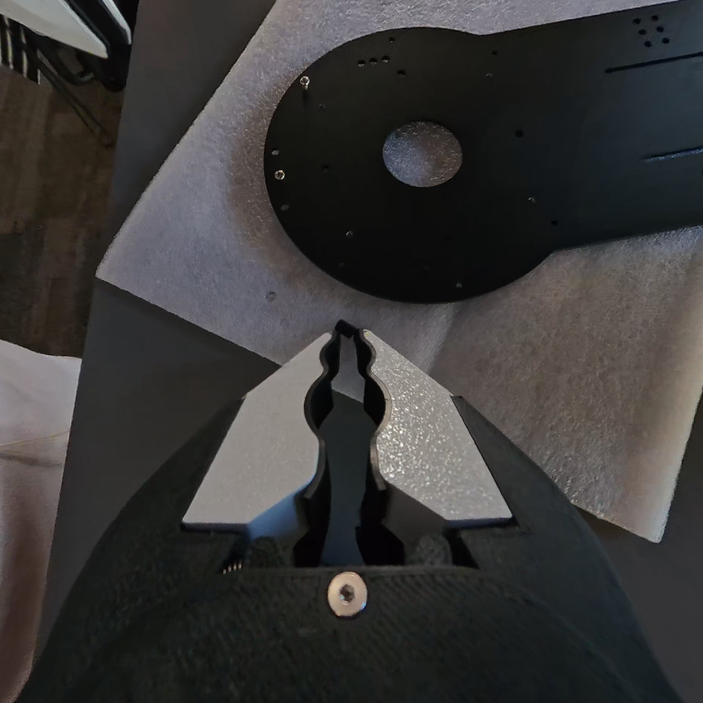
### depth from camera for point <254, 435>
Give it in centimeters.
8.3

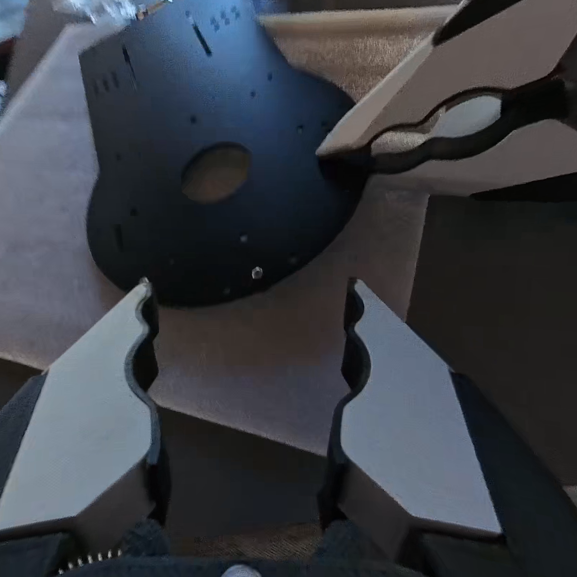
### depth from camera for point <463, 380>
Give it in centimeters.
9.1

